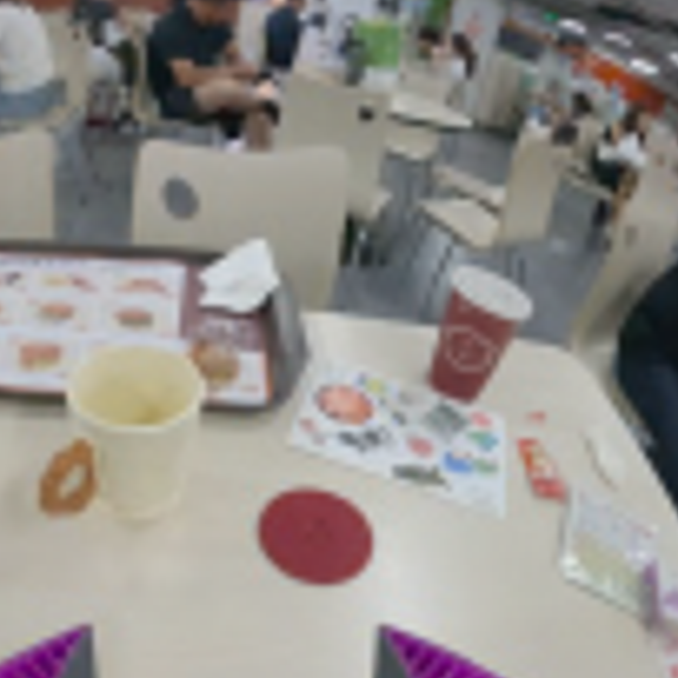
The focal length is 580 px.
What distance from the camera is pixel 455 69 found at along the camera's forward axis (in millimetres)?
4526

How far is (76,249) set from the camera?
67.4cm

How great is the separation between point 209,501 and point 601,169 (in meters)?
4.374

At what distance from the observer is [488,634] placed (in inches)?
15.13

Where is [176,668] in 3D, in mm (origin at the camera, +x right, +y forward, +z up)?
(-95, 305, -201)

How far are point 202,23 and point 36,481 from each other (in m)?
2.527

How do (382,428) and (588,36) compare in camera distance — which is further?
(588,36)

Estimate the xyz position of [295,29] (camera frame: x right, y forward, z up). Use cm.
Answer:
(-23.4, 404.2, 241.5)

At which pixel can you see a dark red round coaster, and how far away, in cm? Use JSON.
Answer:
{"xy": [315, 535], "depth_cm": 42.4}

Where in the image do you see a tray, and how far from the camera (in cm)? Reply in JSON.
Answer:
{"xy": [83, 322], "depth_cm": 56.1}

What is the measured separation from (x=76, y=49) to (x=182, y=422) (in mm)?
2901

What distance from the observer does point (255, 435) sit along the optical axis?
0.500m

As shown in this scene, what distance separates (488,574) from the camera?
43.3 centimetres

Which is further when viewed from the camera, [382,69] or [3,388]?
[382,69]

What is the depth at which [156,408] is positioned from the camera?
414 millimetres

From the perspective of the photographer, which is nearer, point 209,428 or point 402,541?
point 402,541

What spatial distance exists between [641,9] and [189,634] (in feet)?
27.781

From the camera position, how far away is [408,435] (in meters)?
0.551

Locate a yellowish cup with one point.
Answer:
[142,415]

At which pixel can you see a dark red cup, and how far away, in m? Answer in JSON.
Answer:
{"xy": [481, 335], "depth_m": 0.568}

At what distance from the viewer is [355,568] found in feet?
1.335
